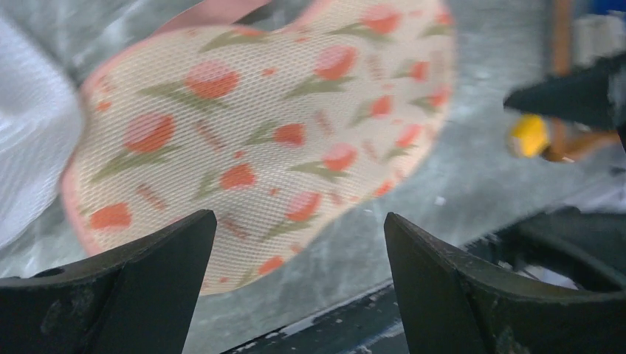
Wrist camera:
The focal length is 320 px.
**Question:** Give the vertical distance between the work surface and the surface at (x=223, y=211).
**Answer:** It's 4.1 cm up.

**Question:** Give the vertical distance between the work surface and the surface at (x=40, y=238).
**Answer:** It's 0.0 cm up.

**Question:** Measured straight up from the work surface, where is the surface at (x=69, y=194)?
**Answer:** Its height is 3.8 cm.

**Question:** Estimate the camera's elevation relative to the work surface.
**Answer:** The camera is at 24.7 cm.

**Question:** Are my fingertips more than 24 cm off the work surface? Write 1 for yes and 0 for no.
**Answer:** 0.

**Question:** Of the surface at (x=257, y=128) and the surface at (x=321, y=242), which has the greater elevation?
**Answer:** It's the surface at (x=257, y=128).

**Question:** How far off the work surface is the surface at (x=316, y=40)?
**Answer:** Its height is 5.7 cm.

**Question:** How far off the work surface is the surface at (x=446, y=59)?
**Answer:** Its height is 4.3 cm.

